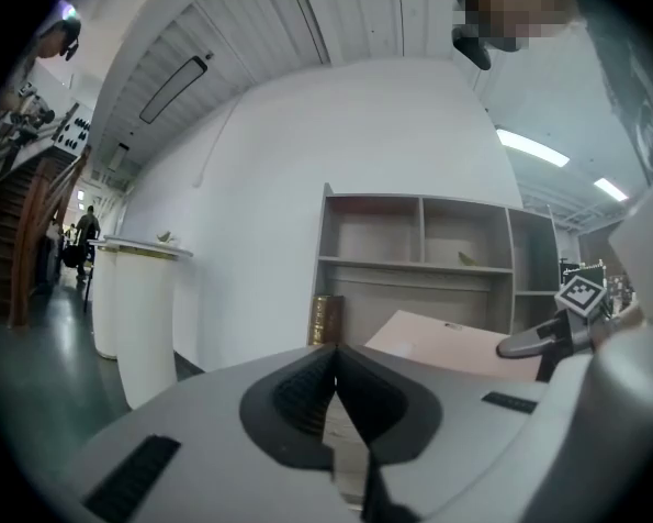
range pixel column 186, row 334 to the shelf @ column 418, row 268 - 130.9 cm
more distant of the shelf @ column 418, row 268 / pixel column 256, row 315 - pixel column 256, row 315
depth reading for pixel column 330, row 190 - 57.2 cm
measured depth of pixel column 393, row 129 - 66.4 cm
camera range to pixel column 456, row 271 - 42.7 cm
front-most of pixel column 206, row 259, pixel column 314, row 331 - pixel column 314, row 331
